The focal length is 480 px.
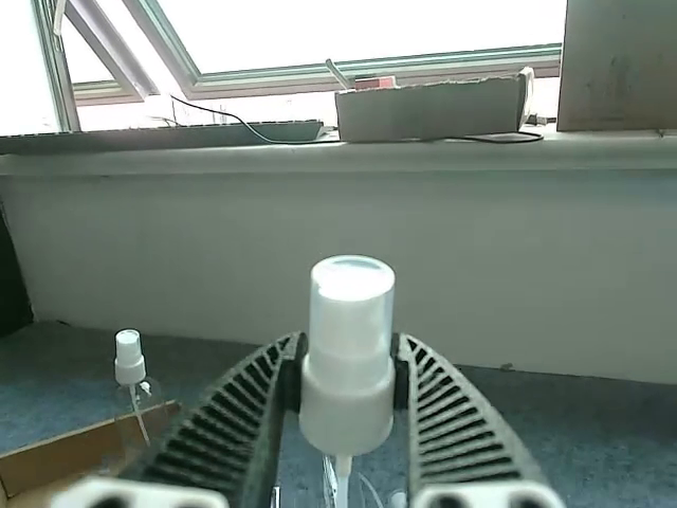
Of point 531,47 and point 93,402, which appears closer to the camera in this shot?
point 93,402

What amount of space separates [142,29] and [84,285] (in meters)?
0.534

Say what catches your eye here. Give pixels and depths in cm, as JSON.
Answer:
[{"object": "pale wall", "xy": [508, 265], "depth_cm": 50.4}]

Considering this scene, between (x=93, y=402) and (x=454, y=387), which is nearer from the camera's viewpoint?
(x=454, y=387)

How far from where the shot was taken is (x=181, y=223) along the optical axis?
24.01 inches

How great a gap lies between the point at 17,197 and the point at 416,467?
2.547ft

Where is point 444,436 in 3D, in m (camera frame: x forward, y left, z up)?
(0.090, -0.018, -0.034)

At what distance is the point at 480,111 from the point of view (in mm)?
424

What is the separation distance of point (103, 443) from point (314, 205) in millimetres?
314

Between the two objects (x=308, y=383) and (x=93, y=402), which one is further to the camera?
(x=93, y=402)

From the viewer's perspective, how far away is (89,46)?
38.81 inches

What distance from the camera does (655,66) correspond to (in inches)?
16.90

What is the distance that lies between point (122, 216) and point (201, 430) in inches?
24.23

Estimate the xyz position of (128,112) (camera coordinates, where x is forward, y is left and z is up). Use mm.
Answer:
(1041, 483, 308)

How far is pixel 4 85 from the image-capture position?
0.697 m

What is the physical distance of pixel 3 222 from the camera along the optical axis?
2.290 feet

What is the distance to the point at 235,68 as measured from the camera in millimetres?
952

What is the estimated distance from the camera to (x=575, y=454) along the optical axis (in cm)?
41.9
